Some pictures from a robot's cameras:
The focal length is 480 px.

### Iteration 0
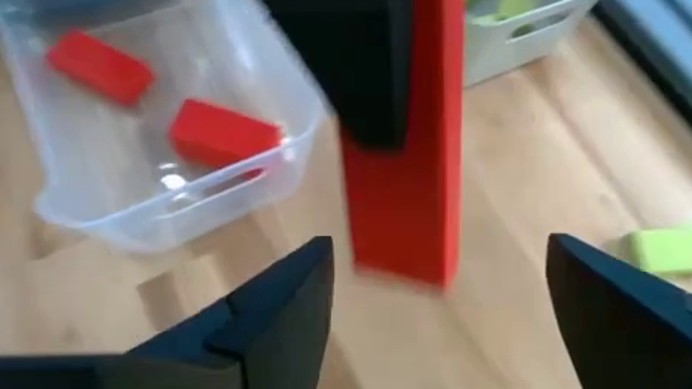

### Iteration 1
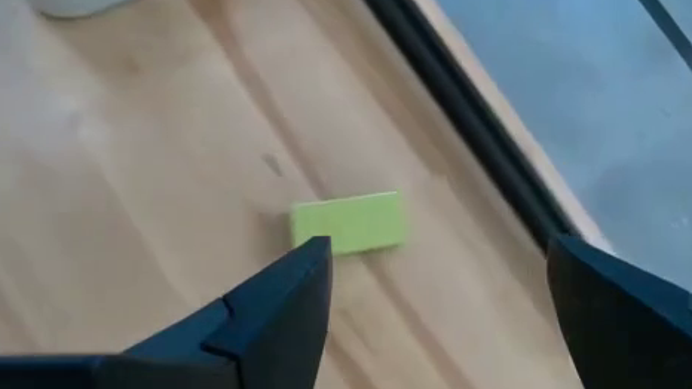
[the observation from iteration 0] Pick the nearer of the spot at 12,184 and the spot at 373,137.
spot at 373,137

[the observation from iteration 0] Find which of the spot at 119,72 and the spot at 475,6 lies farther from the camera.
spot at 475,6

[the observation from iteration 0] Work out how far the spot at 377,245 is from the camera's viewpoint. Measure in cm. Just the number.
16

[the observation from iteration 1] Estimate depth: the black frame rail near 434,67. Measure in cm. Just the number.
30

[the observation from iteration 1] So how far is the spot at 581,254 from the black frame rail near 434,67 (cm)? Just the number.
23

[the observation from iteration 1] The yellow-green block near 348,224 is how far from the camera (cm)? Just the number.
26

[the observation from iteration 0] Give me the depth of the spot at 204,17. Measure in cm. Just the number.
37

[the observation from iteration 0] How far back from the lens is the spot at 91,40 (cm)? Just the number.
34

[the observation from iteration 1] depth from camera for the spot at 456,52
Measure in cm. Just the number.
30

